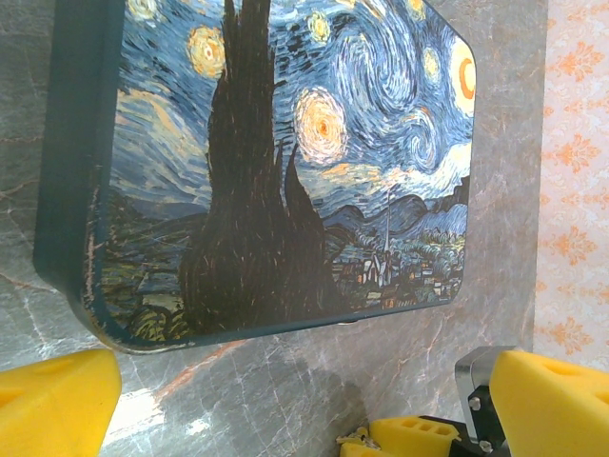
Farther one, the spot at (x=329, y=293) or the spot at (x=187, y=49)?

the spot at (x=329, y=293)

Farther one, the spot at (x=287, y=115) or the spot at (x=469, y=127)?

the spot at (x=469, y=127)

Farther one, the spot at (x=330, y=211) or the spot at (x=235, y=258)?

the spot at (x=330, y=211)

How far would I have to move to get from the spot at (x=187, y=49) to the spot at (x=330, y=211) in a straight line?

6.0 centimetres

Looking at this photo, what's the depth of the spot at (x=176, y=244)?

8.3 centimetres

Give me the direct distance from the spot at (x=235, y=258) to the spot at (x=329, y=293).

3.8 centimetres

